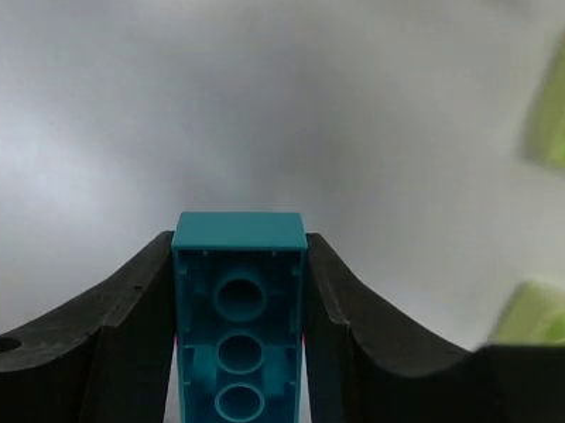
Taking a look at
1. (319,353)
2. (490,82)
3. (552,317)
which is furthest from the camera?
(552,317)

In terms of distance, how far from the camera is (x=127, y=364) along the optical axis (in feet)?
0.299

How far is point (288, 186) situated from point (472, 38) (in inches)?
3.15

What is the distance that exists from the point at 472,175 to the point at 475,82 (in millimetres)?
34

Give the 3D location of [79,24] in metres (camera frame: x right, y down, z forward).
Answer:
(-0.065, -0.060, 0.171)

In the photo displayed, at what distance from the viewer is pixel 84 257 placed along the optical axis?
19.8 cm

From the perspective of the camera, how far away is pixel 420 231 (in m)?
0.207

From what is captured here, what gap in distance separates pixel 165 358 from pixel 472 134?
132mm

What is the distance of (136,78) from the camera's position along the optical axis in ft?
0.586

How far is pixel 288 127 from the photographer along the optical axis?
18.9cm

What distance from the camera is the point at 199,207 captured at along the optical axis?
0.642 feet

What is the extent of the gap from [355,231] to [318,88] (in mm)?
54

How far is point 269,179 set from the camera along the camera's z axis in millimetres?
195

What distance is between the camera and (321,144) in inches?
7.57

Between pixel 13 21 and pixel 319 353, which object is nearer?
pixel 319 353

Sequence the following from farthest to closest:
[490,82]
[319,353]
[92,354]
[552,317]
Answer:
[552,317]
[490,82]
[319,353]
[92,354]

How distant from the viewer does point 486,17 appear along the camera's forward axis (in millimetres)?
183

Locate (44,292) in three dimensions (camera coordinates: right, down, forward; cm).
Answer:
(-8.7, 3.0, 20.1)

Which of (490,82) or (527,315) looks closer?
(490,82)

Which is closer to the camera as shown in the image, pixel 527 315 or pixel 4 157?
pixel 4 157

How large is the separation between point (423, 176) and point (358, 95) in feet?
0.127

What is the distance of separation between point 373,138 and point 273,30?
0.167ft

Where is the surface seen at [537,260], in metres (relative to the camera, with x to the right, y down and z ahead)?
(0.097, 0.018, 0.216)
